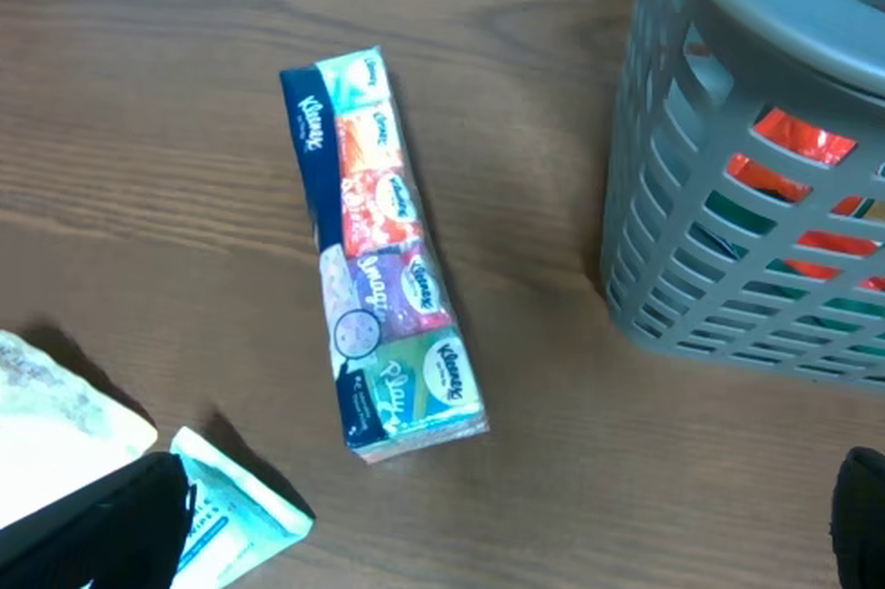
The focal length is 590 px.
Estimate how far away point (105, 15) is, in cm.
49.7
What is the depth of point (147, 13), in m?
0.499
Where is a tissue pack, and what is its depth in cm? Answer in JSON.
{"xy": [401, 367], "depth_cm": 31.0}
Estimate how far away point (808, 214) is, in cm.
19.6
